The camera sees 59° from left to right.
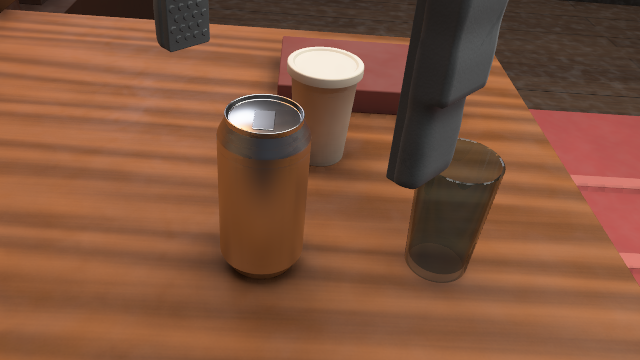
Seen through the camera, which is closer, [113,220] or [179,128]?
[113,220]

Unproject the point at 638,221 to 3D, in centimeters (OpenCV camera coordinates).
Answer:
(80.0, 10.4, 143.1)

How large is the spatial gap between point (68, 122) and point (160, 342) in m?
0.309

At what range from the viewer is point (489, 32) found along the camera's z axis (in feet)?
0.469

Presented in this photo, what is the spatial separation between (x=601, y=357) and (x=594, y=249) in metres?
0.120

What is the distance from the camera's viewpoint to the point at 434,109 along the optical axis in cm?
14.8

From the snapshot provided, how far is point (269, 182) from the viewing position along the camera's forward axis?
0.370 m

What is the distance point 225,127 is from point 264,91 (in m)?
0.316

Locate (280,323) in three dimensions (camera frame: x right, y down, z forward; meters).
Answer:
(-0.028, 0.101, 0.399)

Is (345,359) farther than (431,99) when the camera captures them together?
Yes

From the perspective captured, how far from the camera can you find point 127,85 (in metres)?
0.662

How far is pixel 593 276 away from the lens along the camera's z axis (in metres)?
0.462

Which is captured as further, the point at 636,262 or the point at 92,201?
the point at 636,262

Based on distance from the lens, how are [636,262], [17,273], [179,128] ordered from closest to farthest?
[17,273] → [179,128] → [636,262]

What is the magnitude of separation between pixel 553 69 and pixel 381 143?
1.870m

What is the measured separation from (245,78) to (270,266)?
34.4 centimetres

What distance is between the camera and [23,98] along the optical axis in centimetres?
62.0

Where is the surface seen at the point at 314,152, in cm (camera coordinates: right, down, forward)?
(-0.5, -2.6, 54.5)

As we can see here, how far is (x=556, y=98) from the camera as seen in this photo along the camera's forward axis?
2.017 metres

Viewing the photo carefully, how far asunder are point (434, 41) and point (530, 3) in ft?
9.991

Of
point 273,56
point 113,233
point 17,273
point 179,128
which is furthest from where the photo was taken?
point 273,56

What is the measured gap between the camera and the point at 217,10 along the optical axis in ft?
8.053

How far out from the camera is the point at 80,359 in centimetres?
36.3
